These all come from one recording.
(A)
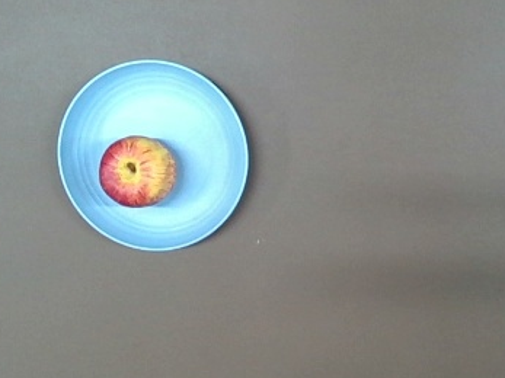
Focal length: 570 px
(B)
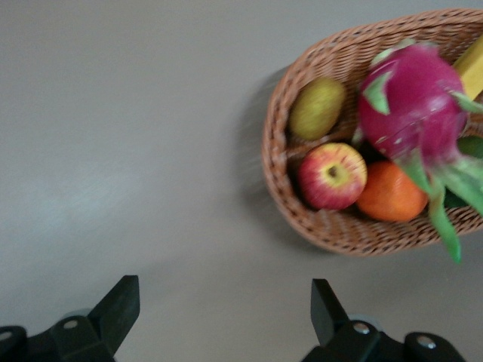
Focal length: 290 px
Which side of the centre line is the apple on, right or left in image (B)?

right

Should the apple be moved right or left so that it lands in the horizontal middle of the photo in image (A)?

right

